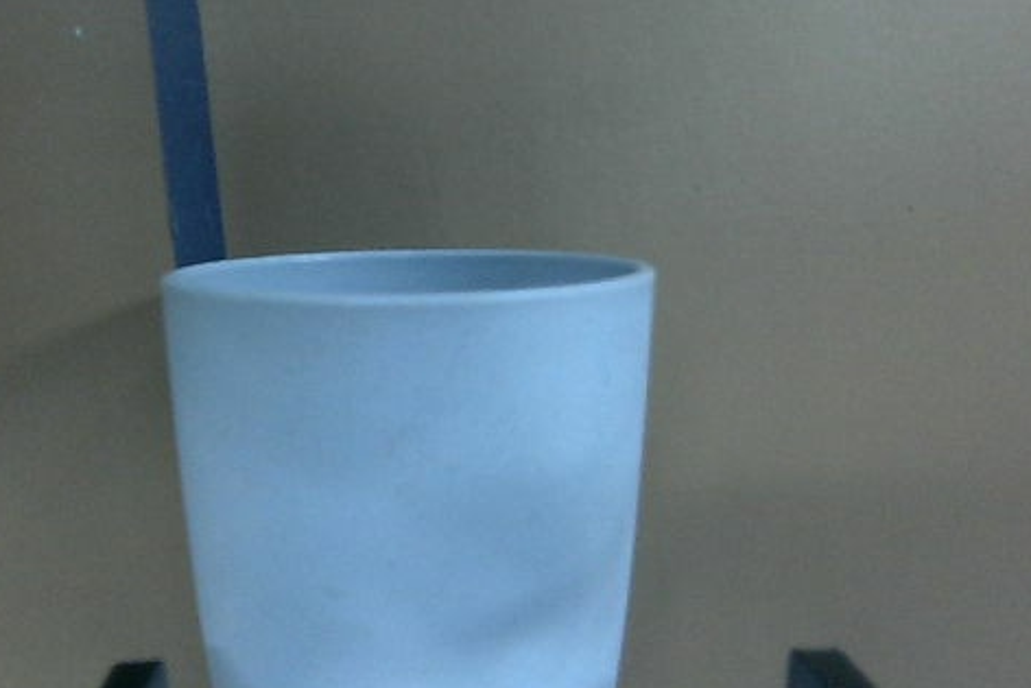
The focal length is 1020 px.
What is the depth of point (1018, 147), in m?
0.235
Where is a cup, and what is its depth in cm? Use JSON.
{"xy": [413, 424], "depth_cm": 14.3}
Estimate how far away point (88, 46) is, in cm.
19.7
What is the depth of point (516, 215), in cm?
21.4
